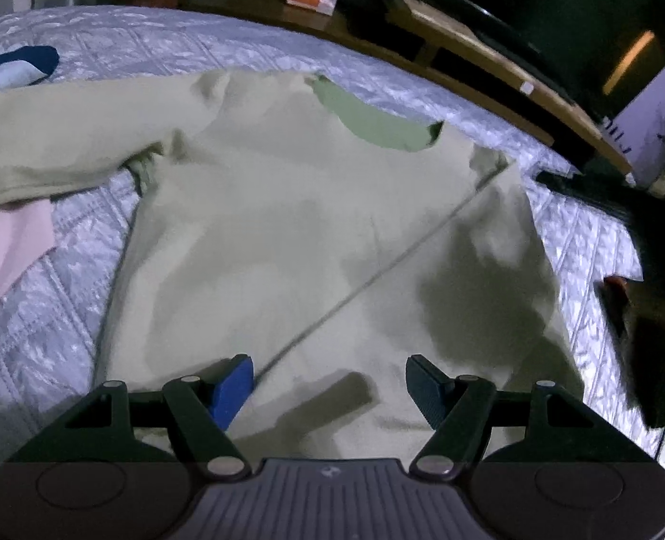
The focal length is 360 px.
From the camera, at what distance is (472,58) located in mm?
759

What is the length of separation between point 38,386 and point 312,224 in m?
0.18

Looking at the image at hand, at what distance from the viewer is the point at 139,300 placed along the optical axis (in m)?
0.15

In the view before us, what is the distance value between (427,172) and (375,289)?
142 millimetres

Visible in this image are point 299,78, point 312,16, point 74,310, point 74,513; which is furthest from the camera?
point 312,16

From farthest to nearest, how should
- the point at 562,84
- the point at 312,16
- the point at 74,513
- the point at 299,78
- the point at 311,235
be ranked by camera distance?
the point at 562,84, the point at 312,16, the point at 299,78, the point at 311,235, the point at 74,513

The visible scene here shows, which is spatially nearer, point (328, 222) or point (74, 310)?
point (74, 310)

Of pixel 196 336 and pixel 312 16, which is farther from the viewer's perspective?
pixel 312 16

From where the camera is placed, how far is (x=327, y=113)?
0.28 metres

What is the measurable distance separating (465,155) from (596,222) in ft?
0.99

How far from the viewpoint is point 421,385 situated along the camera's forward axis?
12.0 cm

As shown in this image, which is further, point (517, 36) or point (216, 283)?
point (517, 36)

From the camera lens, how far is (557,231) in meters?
0.36

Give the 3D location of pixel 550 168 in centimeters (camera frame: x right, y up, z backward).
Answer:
(33.3, 15.6, -45.0)

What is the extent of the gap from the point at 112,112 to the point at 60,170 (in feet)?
0.21

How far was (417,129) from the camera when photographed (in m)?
0.33

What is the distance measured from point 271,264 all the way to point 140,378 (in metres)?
0.09

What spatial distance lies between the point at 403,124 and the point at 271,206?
185mm

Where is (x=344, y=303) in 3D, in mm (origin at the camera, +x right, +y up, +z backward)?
(7, -19, -199)

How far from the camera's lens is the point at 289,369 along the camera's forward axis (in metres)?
0.17

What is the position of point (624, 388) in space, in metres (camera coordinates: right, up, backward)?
(0.330, -0.132, -0.280)

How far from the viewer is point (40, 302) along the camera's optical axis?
134 millimetres

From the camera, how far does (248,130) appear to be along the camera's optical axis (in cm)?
23.8
